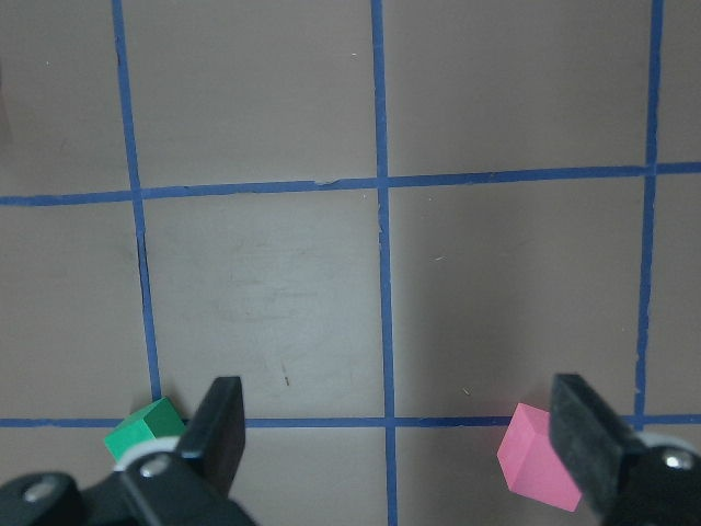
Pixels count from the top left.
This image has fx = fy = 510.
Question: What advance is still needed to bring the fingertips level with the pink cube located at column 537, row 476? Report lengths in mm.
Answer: 253 mm

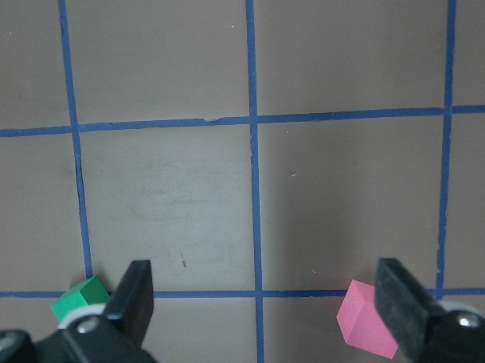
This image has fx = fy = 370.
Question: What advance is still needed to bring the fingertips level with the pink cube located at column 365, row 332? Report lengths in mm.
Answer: 253 mm

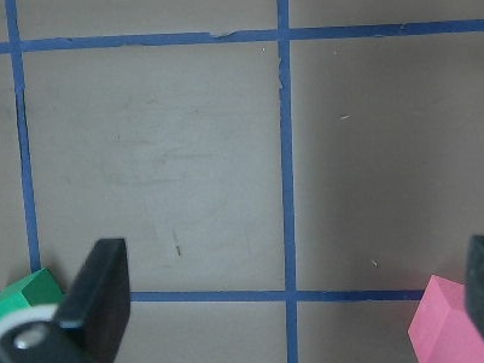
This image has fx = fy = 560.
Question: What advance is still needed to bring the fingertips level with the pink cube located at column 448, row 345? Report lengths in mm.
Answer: 255 mm

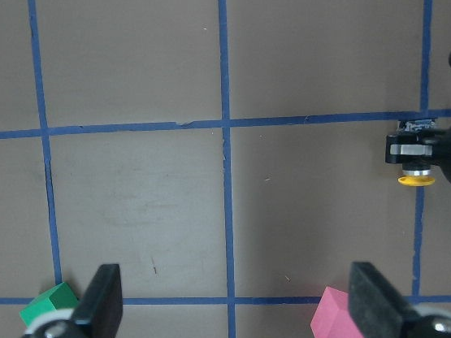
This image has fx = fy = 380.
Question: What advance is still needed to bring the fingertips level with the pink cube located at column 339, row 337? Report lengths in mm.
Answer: 253 mm

